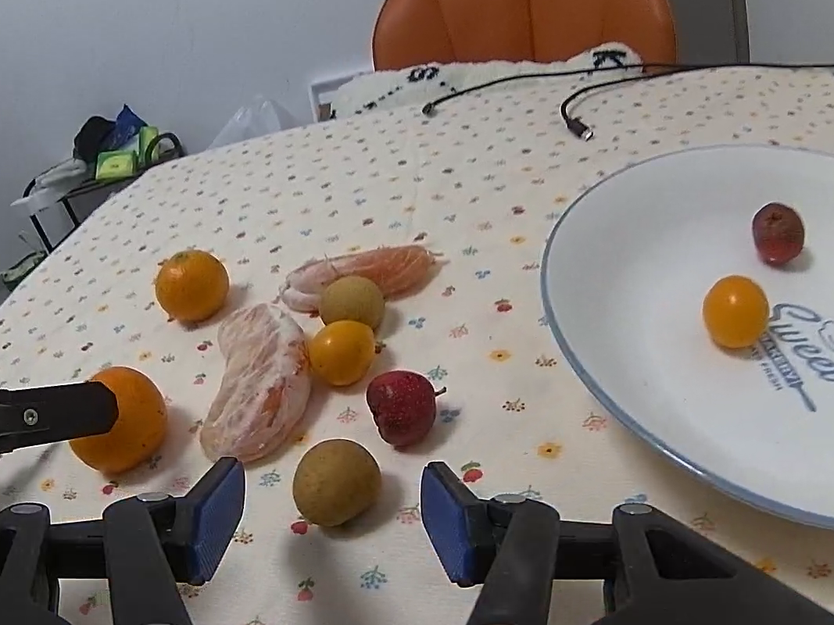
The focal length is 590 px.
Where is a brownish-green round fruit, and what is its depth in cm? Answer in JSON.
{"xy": [338, 483], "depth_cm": 16.6}
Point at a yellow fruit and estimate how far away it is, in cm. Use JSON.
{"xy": [341, 352], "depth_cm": 21.8}
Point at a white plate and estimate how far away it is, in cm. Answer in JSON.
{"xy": [627, 411], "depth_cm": 13.1}
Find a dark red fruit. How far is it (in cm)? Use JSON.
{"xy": [777, 233], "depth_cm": 18.3}
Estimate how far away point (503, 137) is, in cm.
39.0
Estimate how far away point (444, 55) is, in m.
0.826
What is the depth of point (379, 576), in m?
0.156
